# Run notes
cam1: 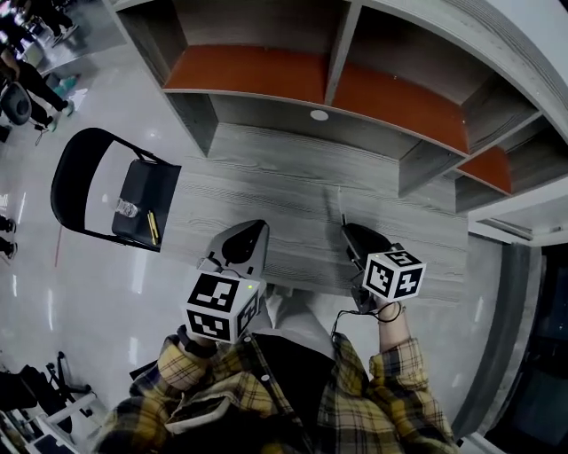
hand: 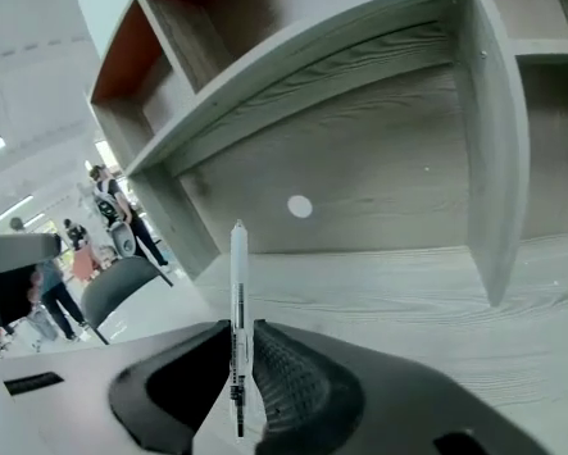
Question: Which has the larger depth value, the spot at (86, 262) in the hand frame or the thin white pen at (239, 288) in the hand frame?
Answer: spot at (86, 262) in the hand frame

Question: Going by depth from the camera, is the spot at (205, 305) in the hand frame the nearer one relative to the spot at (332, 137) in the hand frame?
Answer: no

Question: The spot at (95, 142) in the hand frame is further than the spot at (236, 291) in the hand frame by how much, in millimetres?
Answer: 2395

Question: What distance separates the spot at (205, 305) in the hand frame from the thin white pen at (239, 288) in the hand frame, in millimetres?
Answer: 344

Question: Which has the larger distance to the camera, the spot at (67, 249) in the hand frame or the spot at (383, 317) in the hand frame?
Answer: spot at (67, 249) in the hand frame

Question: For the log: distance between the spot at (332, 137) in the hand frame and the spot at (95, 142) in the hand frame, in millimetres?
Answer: 4610

